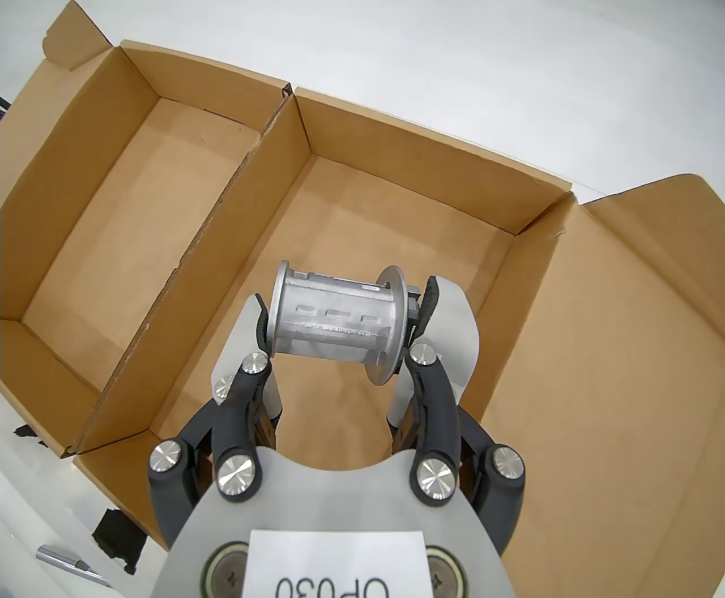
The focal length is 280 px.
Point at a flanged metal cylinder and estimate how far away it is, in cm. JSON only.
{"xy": [325, 316], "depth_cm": 10.9}
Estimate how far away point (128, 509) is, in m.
0.17
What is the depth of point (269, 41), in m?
0.31
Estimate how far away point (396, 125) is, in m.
0.20
